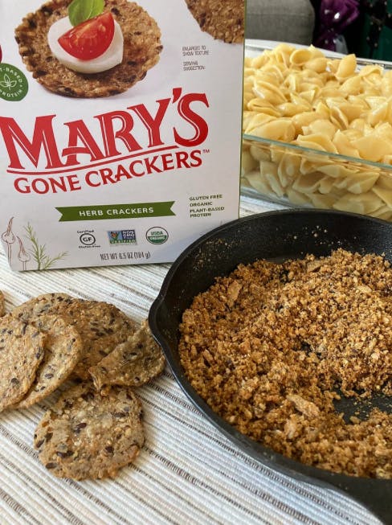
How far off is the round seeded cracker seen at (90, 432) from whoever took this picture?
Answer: 29.4 cm
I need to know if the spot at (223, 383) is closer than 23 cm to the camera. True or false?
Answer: false
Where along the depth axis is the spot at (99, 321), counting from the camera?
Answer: 33.4 cm
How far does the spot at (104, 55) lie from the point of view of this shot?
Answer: 30.5 cm
